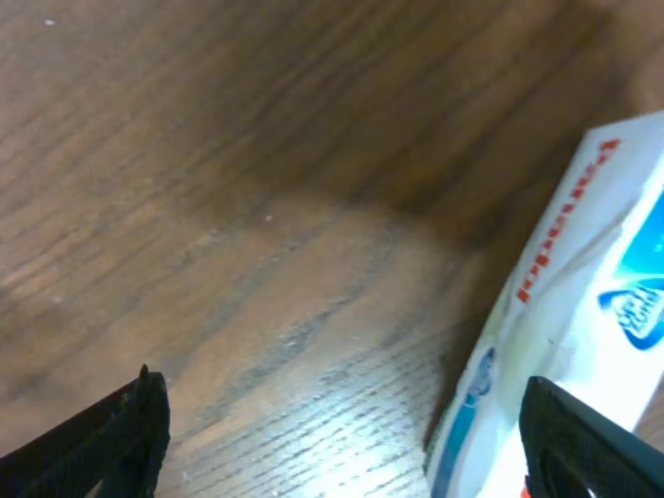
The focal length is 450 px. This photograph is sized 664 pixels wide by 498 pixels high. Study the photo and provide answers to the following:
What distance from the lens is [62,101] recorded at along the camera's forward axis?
15.8 cm

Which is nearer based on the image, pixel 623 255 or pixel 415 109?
pixel 623 255

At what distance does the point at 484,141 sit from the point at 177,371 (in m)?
0.133

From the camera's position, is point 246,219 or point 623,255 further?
point 246,219

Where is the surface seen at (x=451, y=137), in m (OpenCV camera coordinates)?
(0.038, -0.036, 0.142)

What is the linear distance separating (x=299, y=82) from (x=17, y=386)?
0.511ft

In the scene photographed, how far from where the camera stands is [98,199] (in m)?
0.161

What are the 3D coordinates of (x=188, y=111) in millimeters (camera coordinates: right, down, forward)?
(-48, -47, 153)

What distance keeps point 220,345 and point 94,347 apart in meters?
0.049

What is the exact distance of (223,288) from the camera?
158 mm

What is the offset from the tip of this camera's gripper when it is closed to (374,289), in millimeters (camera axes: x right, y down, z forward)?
(12, -21, 56)

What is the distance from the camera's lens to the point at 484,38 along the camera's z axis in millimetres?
138

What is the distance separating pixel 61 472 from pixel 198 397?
105mm

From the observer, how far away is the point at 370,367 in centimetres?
15.4

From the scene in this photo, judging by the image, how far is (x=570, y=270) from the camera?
0.104 m

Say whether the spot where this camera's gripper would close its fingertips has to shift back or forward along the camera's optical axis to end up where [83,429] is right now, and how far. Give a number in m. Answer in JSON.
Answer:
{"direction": "back", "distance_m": 0.025}

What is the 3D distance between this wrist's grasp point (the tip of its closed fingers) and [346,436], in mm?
71

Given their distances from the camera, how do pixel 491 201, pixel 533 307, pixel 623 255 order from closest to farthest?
pixel 623 255, pixel 533 307, pixel 491 201

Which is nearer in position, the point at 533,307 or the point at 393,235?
the point at 533,307

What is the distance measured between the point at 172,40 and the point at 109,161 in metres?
0.047

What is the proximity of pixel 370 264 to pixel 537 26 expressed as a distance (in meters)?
0.091

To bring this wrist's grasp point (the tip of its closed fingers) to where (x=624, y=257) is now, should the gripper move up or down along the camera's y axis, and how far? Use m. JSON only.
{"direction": "up", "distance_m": 0.033}

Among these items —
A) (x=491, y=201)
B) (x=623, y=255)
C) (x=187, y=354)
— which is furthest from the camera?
(x=187, y=354)

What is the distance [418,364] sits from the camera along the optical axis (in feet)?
0.499

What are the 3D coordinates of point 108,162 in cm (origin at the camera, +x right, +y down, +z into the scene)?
(-7.8, -3.0, 15.9)

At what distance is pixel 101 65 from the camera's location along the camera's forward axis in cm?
15.5

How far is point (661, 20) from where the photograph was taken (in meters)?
0.130
